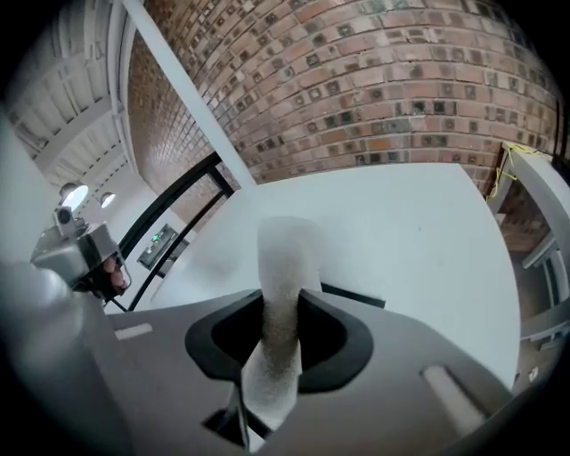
front-most of point (249, 161), the cloth at (281, 303)	The cloth at (281, 303).
point (324, 272) distance to camera	7.1 inches.
depth reading for point (305, 160)	25.6 inches.
